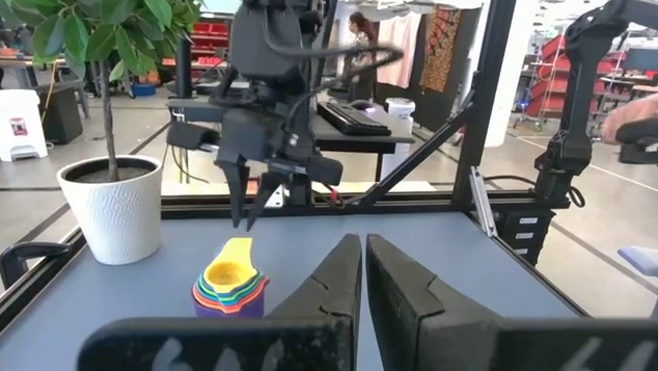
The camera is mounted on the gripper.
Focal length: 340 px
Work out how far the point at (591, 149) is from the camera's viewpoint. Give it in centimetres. 73.7 cm.
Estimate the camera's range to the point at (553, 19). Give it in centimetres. 454.9 cm.
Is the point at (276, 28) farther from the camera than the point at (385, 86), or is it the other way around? The point at (385, 86).
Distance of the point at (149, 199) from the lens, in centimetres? 49.7 cm.
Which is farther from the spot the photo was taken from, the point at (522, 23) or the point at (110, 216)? The point at (522, 23).
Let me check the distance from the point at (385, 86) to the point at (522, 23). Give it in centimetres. 214.2 cm.
